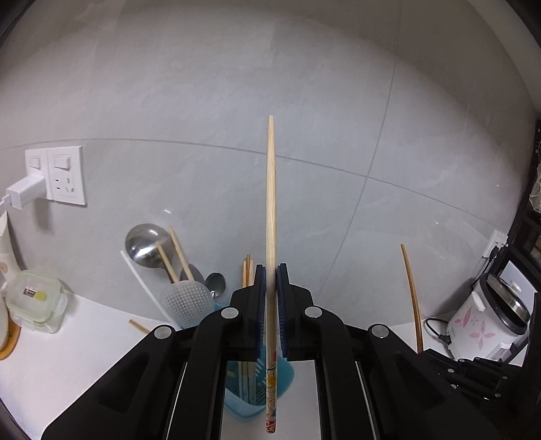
Q1. What's the 3D distance the point at (209, 165) to the point at (251, 173) in centimeters?
A1. 5.0

Q2. Please tell me the depth of the point at (114, 322) as seen from the camera. Answer in centimeters.
A2. 31.0

Q3. Now find how far the point at (394, 297) is from the point at (441, 248). Answer in centimeters.
A3. 14.7

Q4. How far do you reckon the point at (114, 322) is from the point at (394, 123) in centimeters?
A4. 58.5

Q5. Give me the depth of the point at (441, 248). Answer in centimeters.
A5. 33.5

Q6. How far away from the viewer does the point at (392, 321) sit in centimeters?
A6. 43.5

Q7. The point at (394, 297) — depth in centimeters?
A7. 38.4

Q8. the camera and the point at (251, 173) more than 30 centimeters apart? Reply YES or NO.
A8. NO

